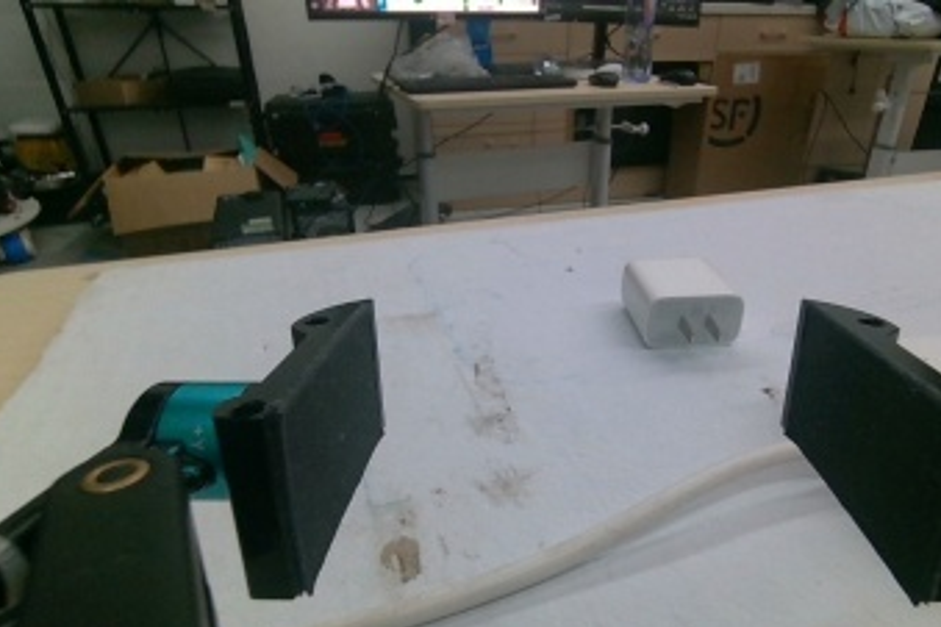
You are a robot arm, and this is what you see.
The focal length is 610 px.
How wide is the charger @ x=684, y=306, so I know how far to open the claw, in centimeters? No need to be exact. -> Around 6 cm.
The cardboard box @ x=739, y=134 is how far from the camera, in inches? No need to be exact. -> Around 101 in.
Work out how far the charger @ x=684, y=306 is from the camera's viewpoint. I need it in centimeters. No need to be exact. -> Around 28 cm.
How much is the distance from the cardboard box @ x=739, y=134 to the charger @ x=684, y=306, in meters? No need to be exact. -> Around 2.56 m.
